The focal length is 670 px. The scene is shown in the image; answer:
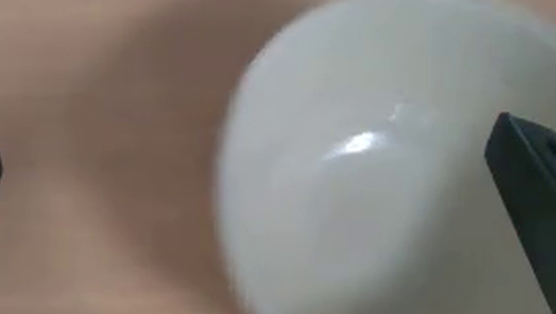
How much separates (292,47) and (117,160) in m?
0.087

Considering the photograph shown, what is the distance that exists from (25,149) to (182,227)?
70 mm

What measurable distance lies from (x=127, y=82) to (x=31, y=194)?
0.061 m

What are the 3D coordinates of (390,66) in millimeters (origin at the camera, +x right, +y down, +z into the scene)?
(39, -33, 248)

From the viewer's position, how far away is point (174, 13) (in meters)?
0.287

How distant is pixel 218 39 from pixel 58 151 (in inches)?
3.29

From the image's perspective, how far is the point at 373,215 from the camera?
0.846 ft

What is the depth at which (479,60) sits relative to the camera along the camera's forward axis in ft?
0.803

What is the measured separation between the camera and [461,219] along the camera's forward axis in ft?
0.844

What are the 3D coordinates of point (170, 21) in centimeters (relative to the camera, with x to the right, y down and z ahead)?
(-4.7, -5.8, 28.5)

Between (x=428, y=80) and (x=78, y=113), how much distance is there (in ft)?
0.448

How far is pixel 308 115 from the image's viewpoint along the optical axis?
246 mm

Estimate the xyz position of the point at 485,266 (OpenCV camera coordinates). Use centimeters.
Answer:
(7.3, 3.9, 24.7)

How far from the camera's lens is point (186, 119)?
27.4cm

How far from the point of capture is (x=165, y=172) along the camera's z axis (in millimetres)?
265

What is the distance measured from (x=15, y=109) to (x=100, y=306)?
3.43 inches

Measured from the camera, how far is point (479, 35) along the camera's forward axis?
9.44 inches

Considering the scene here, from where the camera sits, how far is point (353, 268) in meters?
0.250
